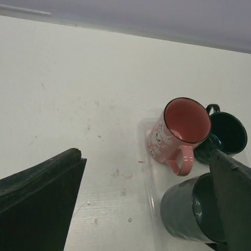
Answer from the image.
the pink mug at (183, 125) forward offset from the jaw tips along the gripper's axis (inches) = 8.2
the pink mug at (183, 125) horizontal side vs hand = right
